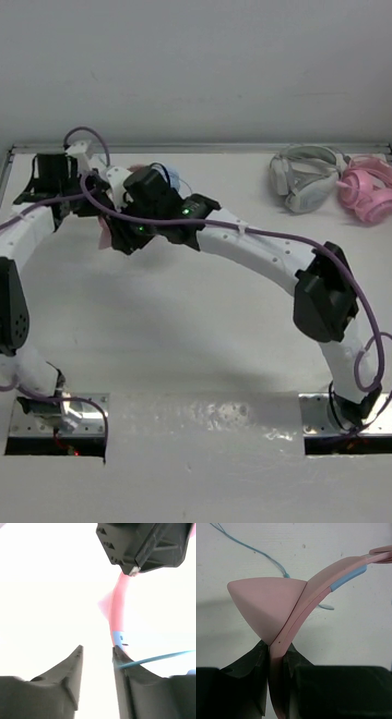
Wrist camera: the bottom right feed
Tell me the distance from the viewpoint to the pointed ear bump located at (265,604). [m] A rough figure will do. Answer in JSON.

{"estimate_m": 0.09}

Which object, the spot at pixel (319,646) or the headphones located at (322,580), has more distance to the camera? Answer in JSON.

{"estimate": "spot at pixel (319,646)"}

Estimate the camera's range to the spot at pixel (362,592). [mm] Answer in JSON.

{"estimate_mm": 367}

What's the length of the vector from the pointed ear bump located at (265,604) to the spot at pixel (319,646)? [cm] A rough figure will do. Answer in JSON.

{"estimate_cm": 25}

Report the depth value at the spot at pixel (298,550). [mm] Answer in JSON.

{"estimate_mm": 301}

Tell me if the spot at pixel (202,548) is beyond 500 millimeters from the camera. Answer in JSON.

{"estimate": false}

